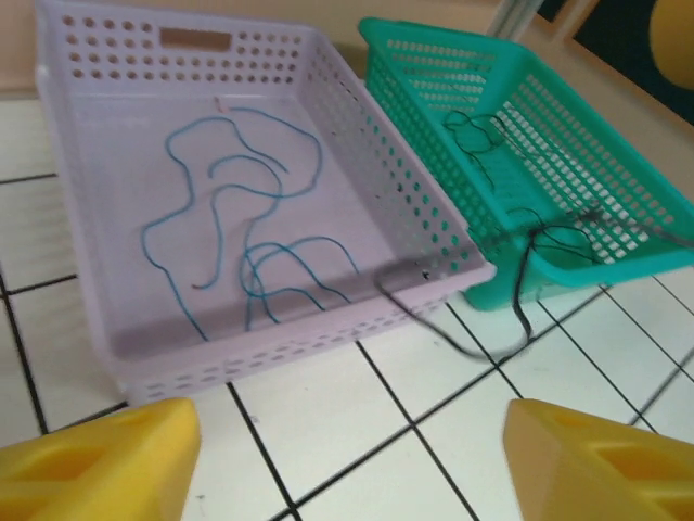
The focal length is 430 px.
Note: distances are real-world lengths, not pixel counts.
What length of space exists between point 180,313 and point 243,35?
0.290m

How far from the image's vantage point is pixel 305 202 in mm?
399

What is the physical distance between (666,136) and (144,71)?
2.175 ft

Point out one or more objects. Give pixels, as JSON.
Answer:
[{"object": "blue cable", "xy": [219, 237]}]

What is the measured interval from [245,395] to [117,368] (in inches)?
4.20

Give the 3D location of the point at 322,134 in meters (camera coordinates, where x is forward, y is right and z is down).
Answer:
(0.467, -0.024, -0.140)

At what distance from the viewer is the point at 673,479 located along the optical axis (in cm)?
6.2

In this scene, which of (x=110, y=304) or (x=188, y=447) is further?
(x=110, y=304)

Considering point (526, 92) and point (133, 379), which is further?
point (526, 92)

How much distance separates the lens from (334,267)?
0.363 metres

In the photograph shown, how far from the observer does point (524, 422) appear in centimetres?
8.4

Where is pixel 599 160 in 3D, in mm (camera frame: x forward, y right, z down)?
(476, 285, -115)

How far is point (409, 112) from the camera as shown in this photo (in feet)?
1.262

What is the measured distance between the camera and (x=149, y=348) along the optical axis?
273 millimetres

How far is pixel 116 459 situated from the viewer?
0.066m

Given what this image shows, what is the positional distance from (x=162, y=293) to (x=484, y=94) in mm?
488

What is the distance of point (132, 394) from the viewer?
23.1cm

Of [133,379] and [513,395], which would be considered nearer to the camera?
[133,379]
